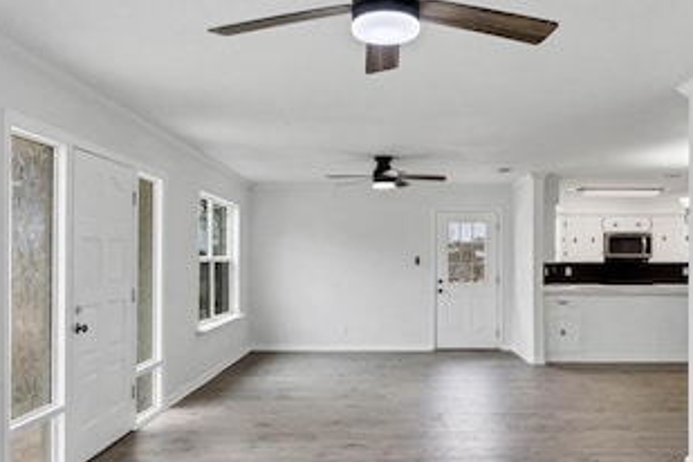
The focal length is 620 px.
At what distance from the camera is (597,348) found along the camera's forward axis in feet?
24.2

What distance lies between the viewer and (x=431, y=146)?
577cm

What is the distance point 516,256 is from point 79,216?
18.5ft

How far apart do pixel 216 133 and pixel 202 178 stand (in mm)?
1304

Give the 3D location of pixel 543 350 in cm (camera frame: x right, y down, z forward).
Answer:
(241, 146, 733)

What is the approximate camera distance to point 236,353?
25.7 feet

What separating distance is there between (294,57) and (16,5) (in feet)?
4.06

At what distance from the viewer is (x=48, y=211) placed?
3.77m

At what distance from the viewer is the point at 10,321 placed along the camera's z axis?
332 centimetres

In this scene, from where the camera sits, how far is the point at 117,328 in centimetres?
440

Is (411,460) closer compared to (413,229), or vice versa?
(411,460)

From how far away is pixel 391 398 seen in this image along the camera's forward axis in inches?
225

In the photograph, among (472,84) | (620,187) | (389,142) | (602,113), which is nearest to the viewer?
(472,84)

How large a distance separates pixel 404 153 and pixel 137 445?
353 cm

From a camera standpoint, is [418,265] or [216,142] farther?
[418,265]

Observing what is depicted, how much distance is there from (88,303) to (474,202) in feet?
18.7

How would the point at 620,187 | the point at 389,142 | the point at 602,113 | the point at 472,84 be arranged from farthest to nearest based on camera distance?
the point at 620,187
the point at 389,142
the point at 602,113
the point at 472,84

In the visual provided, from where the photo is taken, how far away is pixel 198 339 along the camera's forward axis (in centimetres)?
632

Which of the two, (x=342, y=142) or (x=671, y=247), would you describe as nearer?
(x=342, y=142)

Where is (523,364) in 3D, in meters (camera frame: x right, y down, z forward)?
(2.15, 1.61, 7.27)

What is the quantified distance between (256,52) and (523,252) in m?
5.27

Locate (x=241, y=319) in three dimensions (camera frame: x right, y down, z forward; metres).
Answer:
(-1.32, 1.15, 8.02)

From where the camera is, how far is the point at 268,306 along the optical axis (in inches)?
341
